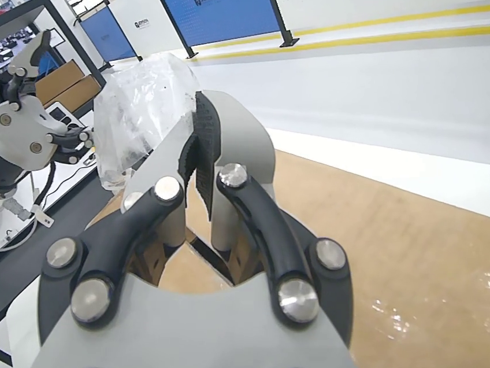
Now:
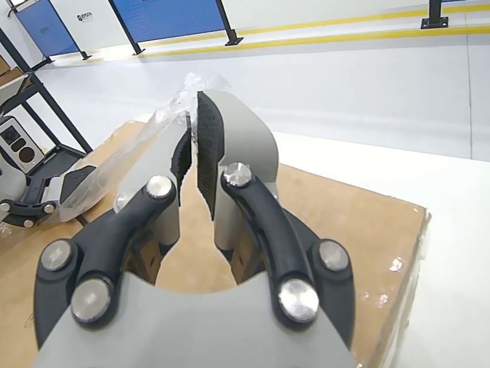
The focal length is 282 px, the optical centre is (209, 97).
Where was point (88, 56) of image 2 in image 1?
[143, 61]
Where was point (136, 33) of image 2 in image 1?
[190, 38]
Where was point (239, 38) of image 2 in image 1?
[295, 39]
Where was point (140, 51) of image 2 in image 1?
[193, 54]
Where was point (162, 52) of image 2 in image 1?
[215, 56]
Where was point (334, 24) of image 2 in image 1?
[400, 22]
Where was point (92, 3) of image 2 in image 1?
[148, 10]
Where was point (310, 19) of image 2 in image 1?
[372, 18]
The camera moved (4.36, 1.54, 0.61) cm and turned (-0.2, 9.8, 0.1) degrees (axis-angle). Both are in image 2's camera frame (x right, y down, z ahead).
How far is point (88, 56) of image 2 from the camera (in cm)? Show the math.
Match in image 1: (143, 61)
Lens distortion: small
Corrected for the turn = (143, 61) rotated by (0.2, -9.8, -0.1) degrees = (89, 58)
Shift in y = 58 − 56 = 2 px, too small to triangulate
Depth ≈ 382.3 cm
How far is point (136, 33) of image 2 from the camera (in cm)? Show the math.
Match in image 1: (190, 38)
Lens distortion: small
Corrected for the turn = (190, 38) rotated by (0.2, -9.8, -0.1) degrees = (140, 35)
Shift in x = 140 − 136 = 4 px, too small to triangulate
Depth ≈ 313.8 cm
